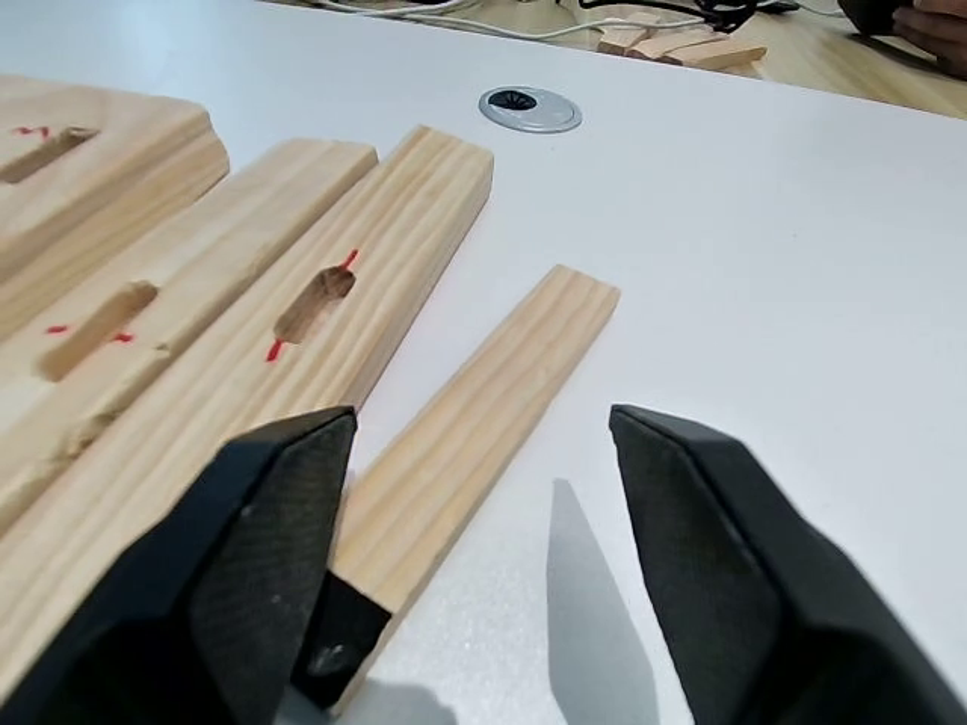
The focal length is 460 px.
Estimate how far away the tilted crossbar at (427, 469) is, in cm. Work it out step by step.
Physical size ≈ 2.8 cm
Endpoints: (390, 445), (479, 505)
Apparent size = √((479 − 390)² + (505 − 445)²) = 107 px
Depth = focal length × physical size / apparent size = 460 × 2.8 / 107 = 12.0 cm
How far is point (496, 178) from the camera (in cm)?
20.8
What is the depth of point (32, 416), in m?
0.09
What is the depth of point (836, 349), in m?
0.16
